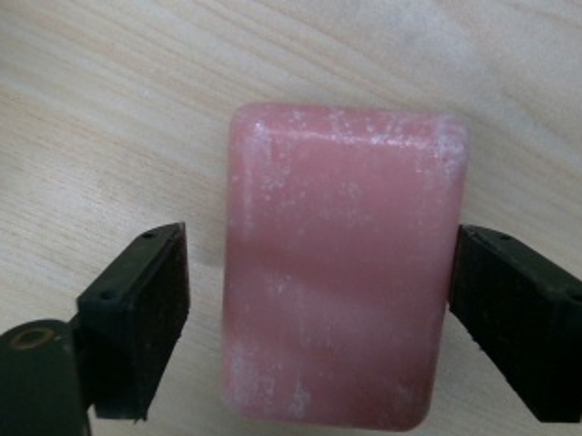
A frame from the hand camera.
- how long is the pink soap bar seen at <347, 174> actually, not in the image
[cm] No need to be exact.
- 7 centimetres
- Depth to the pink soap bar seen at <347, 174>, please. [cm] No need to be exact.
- 8 centimetres
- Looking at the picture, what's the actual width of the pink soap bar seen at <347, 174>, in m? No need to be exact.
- 0.05 metres
